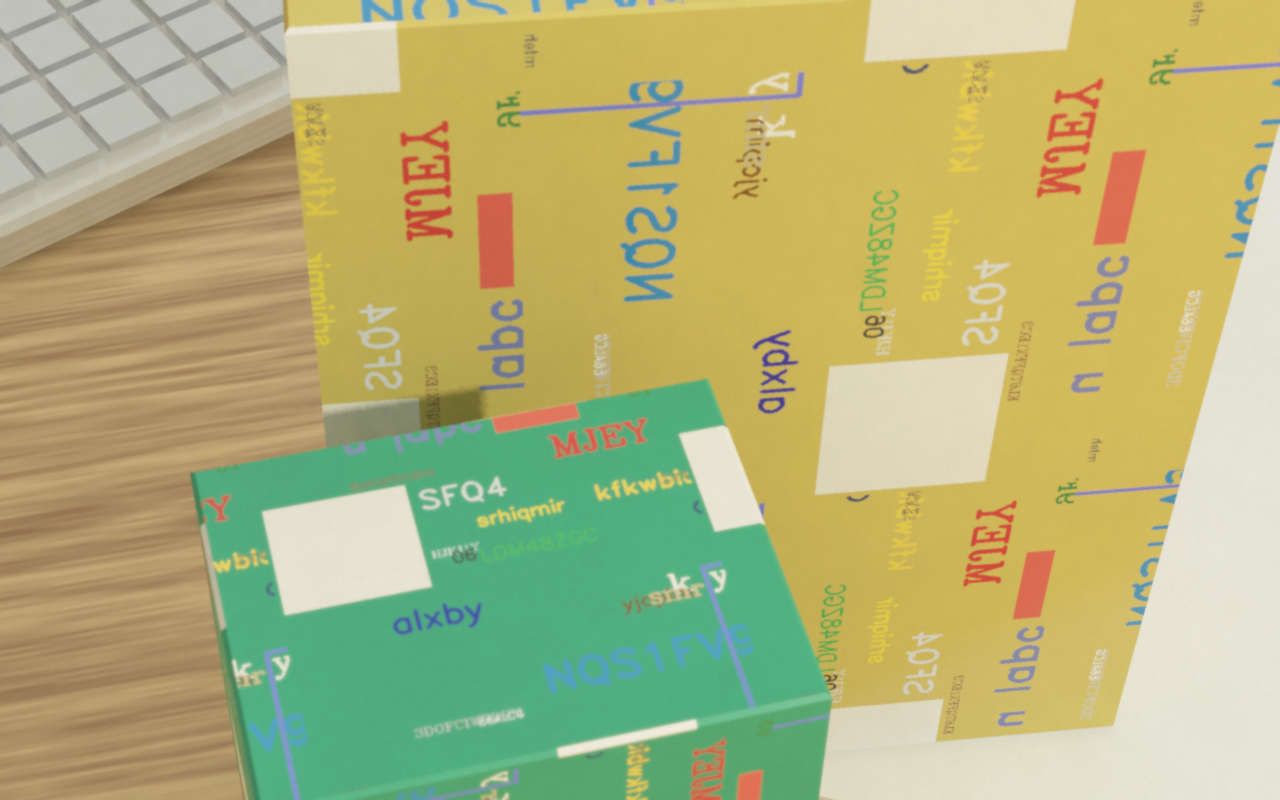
Operator: Next: the spot at pixel 867,164 or the spot at pixel 1002,683, which is closer to the camera? Answer in JSON.
Robot: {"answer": "spot at pixel 867,164"}
Operator: Next: the spot at pixel 406,423 or the spot at pixel 262,603, which is closer to the camera? Answer in JSON.
Robot: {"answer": "spot at pixel 262,603"}
Operator: Next: the spot at pixel 713,235 or the spot at pixel 1030,569, which is closer to the camera? Answer in JSON.
Robot: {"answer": "spot at pixel 713,235"}
Operator: For this image, determine the depth of the spot at pixel 799,304. (Unit: millimeters) Answer in JSON.
Robot: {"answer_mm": 466}
Operator: How far off is the spot at pixel 799,304 from the spot at pixel 1002,683 (millimeters)? Answer in JSON.
Robot: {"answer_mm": 136}
